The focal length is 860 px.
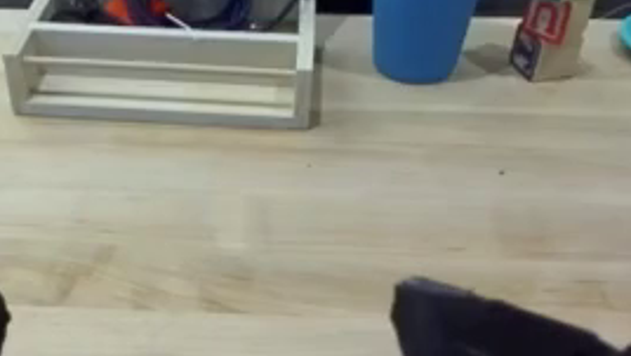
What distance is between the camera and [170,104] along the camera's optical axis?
1.705 feet

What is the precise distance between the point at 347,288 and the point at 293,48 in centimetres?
17.5

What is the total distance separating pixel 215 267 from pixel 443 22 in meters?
0.225

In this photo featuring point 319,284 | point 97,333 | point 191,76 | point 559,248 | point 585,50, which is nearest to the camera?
point 97,333

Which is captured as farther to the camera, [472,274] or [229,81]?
[229,81]

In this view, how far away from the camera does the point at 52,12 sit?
558 mm

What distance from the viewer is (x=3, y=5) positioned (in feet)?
8.188

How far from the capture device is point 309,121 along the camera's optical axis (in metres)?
0.533

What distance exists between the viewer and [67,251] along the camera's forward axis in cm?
42.0

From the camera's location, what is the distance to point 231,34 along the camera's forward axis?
53.0cm

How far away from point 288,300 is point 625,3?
2505 mm

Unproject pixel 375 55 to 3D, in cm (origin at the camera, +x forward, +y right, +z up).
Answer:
(58.2, 3.7, 7.9)

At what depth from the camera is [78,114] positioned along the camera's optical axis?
1.694ft

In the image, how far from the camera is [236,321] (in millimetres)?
391

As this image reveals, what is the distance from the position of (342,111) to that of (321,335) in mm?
191

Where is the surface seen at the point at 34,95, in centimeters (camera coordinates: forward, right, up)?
(51.6, -17.3, 5.1)

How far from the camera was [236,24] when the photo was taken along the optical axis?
1.837ft

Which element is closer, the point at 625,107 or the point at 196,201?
the point at 196,201

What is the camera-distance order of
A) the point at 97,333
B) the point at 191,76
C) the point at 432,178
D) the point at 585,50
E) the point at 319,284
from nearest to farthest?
1. the point at 97,333
2. the point at 319,284
3. the point at 432,178
4. the point at 191,76
5. the point at 585,50

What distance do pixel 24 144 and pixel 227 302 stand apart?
177 mm

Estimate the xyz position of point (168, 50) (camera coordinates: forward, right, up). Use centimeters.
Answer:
(52.9, -9.1, 7.8)

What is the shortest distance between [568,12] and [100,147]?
29.3cm
